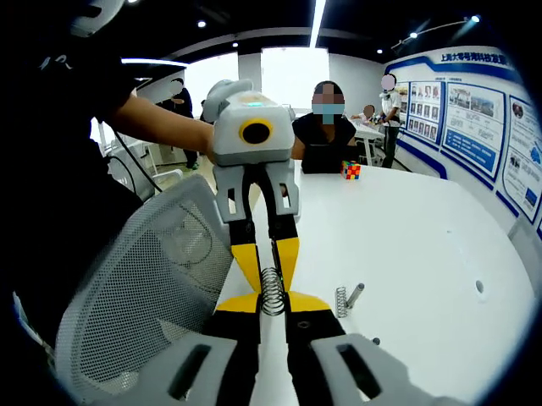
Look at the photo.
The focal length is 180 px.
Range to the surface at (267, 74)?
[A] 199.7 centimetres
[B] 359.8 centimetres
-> B
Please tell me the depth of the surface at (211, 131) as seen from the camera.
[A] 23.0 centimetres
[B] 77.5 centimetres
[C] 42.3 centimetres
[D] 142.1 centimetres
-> A
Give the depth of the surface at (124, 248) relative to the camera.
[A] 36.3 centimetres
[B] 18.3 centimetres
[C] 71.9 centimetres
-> B
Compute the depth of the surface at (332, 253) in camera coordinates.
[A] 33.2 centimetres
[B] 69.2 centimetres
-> A
